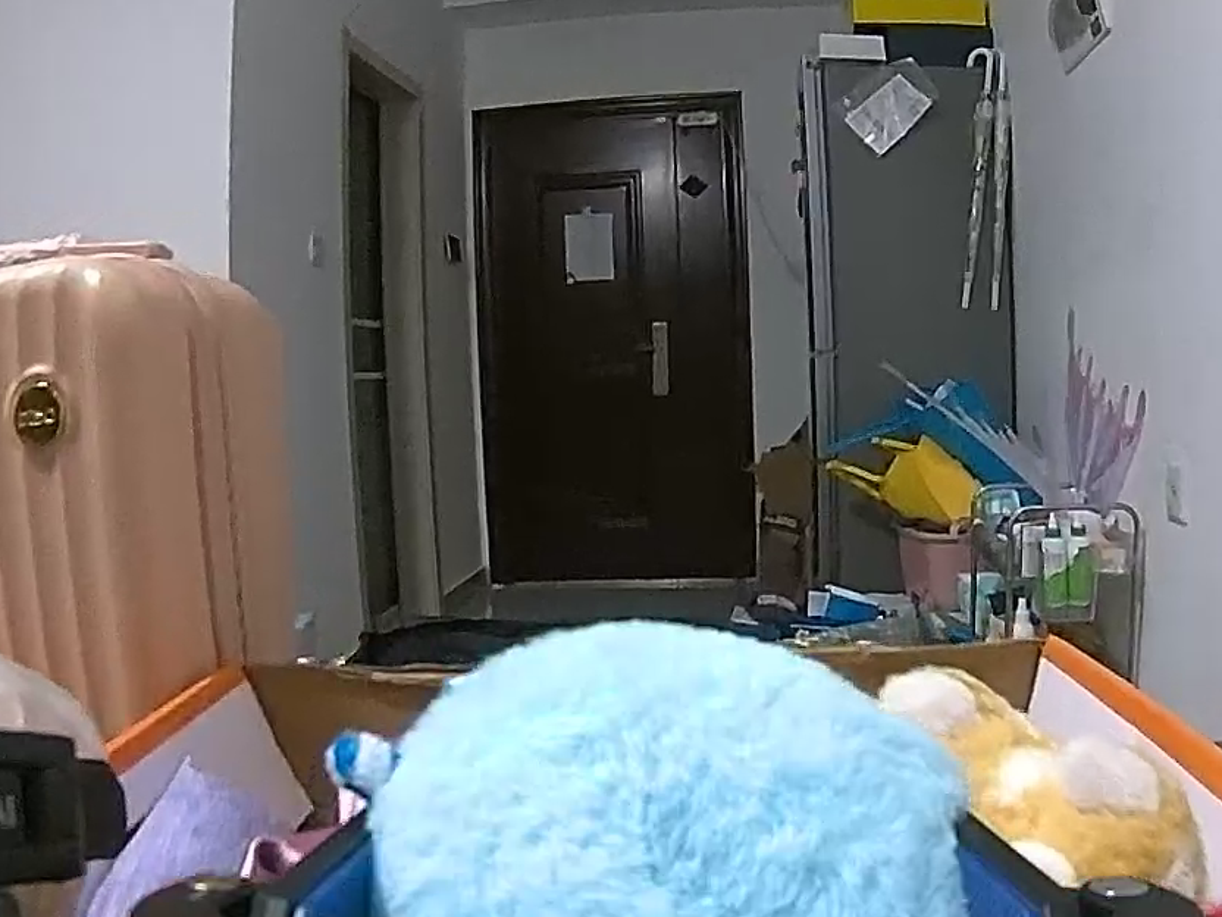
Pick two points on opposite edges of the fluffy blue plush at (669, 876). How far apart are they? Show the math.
Real span ≈ 6.6 cm
Endpoints: (372, 895), (959, 859)
Span in pixels = √((959 − 372)² + (895 − 859)²) = 588 px
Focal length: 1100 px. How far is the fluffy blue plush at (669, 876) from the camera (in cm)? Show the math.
Distance from the camera = focal length × real span / span in pixels = 1100 × 6.6 / 588 = 12.3 cm
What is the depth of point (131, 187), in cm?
241.2
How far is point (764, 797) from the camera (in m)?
0.121
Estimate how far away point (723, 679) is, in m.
0.134
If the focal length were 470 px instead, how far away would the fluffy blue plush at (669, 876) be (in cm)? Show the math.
Distance from the camera = focal length × real span / span in pixels = 470 × 6.6 / 588 = 5.3 cm
